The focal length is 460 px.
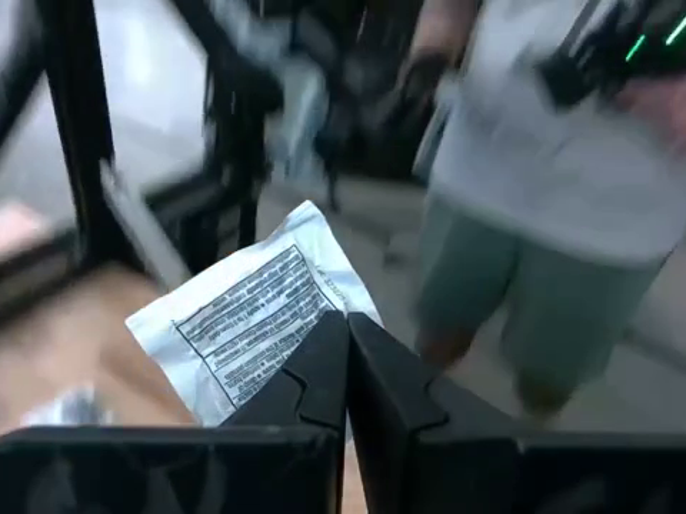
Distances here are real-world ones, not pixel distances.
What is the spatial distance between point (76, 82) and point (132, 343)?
268 millimetres

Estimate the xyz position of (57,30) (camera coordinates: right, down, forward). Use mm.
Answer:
(-274, -218, 424)

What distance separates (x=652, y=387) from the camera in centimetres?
139.0

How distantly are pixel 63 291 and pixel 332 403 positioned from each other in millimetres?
523

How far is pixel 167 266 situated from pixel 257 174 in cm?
28.5

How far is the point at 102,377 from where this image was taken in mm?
401

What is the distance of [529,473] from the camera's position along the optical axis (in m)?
0.037

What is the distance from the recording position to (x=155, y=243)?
0.486m

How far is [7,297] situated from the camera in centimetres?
45.1

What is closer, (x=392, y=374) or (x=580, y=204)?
(x=392, y=374)

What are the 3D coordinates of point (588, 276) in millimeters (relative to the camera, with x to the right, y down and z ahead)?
(308, 25, 605)

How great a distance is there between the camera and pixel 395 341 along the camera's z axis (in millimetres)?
89

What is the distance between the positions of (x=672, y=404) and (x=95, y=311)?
151.3cm

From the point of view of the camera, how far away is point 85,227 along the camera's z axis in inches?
20.13

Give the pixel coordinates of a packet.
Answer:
[253,314]

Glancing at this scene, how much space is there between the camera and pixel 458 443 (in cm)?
5.1

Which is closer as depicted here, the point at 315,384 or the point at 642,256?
the point at 315,384

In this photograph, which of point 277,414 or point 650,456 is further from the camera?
point 277,414
